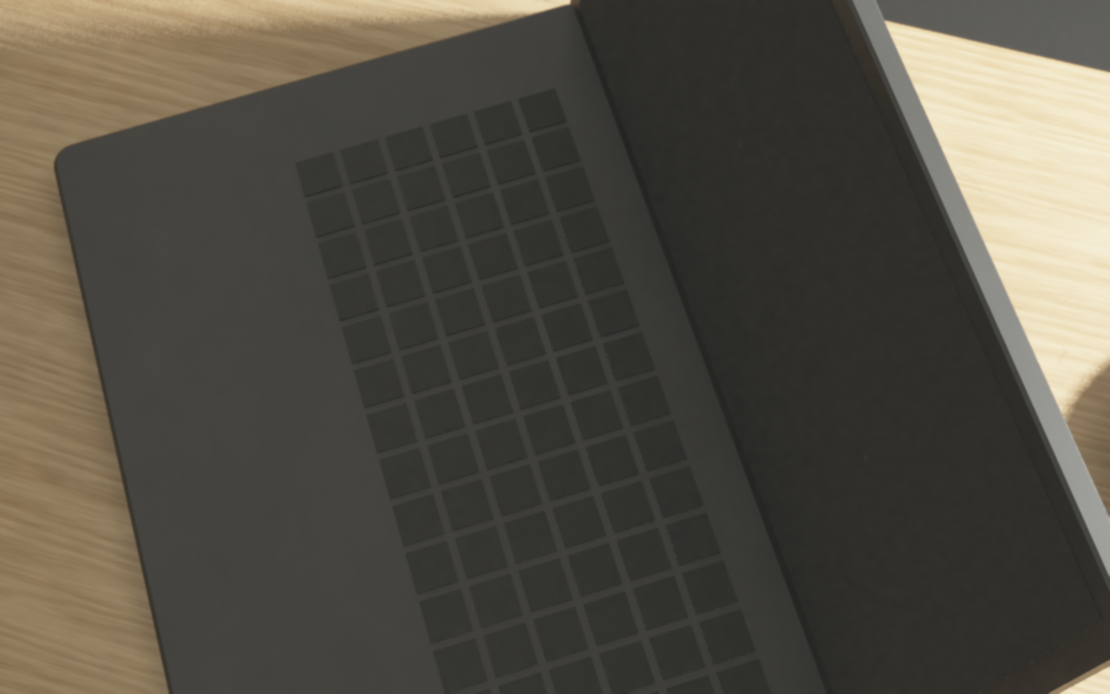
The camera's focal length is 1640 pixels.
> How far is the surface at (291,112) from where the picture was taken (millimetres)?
679 millimetres
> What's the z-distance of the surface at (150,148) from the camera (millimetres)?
675 millimetres
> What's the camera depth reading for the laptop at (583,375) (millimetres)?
631 millimetres
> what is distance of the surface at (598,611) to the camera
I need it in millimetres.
598 millimetres
